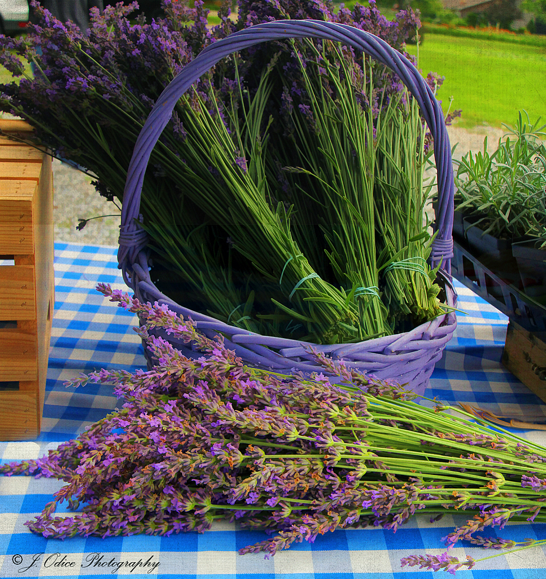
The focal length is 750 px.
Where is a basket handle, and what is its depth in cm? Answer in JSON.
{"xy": [270, 33], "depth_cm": 77.2}
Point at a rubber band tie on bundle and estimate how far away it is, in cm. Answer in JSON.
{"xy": [409, 265], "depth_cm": 83.1}
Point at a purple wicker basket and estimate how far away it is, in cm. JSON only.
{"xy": [288, 353], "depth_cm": 74.7}
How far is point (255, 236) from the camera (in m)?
0.83
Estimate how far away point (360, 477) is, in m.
0.67
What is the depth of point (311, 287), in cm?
78.6
